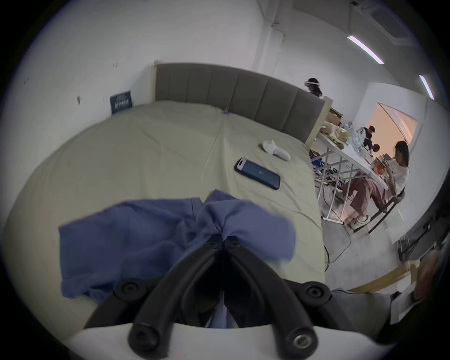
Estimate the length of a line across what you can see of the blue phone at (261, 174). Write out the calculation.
Physical span ≈ 15.1 cm
Edges: (236, 162), (279, 184)
Span in pixels = √((279 - 236)² + (184 - 162)²) = 48 px
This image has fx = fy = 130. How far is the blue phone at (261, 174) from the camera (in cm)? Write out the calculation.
Depth = focal length × physical span / span in pixels = 130 × 15.1 / 48 = 40.9 cm
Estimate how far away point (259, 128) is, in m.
0.65
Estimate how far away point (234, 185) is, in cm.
34.8
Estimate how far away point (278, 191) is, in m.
0.38
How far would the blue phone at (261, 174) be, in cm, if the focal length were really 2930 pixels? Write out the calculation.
Depth = focal length × physical span / span in pixels = 2930 × 15.1 / 48 = 921.7 cm
